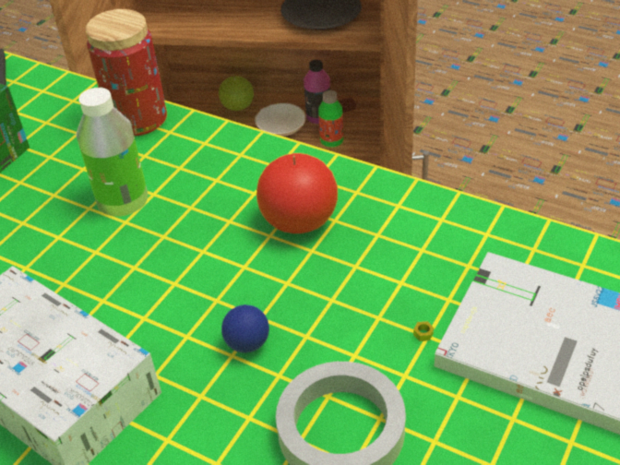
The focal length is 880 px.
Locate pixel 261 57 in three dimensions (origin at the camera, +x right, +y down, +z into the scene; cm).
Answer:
(-11.2, -40.4, 202.7)

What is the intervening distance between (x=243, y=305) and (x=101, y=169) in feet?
0.742

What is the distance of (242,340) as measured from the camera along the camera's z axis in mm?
763

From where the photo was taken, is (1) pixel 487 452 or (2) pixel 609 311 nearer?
(1) pixel 487 452

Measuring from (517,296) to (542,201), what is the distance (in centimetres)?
146.8

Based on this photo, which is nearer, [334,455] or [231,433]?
[334,455]

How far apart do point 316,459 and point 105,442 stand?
0.587 feet

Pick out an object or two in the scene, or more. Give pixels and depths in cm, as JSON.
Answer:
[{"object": "jar", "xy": [127, 67], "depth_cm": 96.1}, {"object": "book", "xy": [572, 348], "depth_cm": 74.9}, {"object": "ball", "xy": [244, 328], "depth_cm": 76.1}]

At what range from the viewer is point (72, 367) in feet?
2.354

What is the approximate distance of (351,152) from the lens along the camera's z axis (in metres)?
1.912

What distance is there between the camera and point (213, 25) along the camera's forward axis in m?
1.784

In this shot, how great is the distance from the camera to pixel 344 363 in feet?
2.443

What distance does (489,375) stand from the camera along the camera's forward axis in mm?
739

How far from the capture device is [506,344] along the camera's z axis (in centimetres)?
75.6

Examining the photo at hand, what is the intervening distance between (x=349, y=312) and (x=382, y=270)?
0.203 ft

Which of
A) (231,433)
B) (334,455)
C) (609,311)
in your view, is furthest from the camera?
(609,311)

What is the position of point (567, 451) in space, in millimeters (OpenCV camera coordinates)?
(207, 176, 699)

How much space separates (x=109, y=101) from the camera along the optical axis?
858 mm
